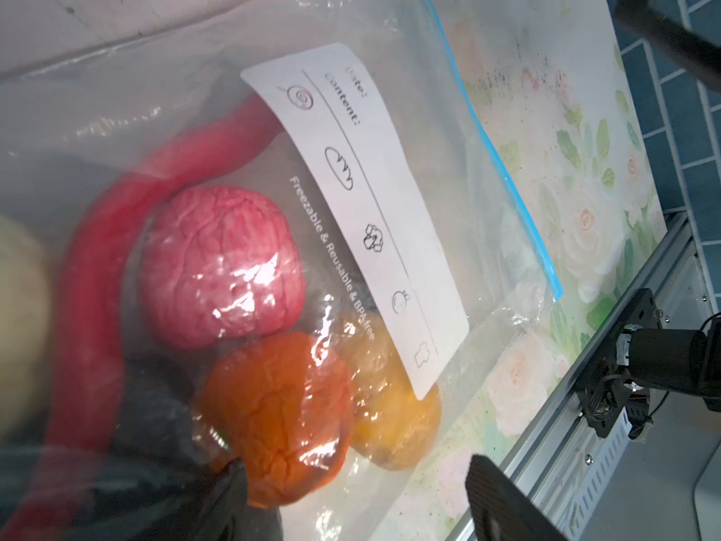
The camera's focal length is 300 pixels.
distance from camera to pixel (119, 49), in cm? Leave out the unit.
15.4
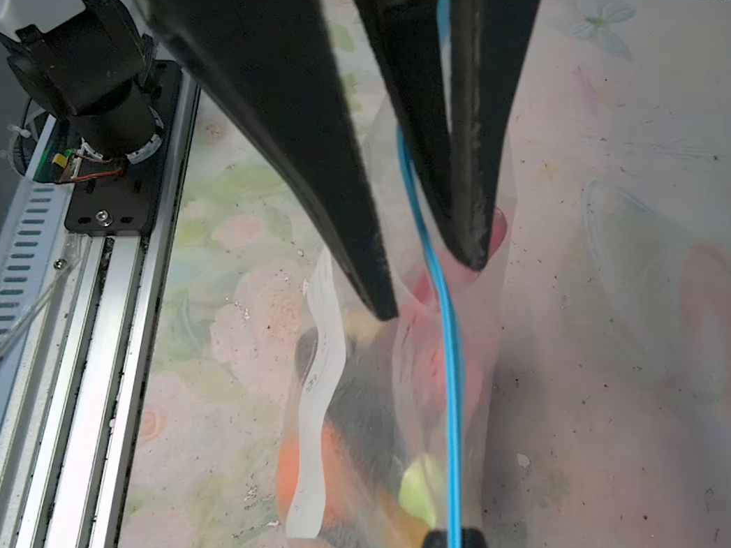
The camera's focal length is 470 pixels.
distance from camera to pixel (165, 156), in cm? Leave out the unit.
51.3
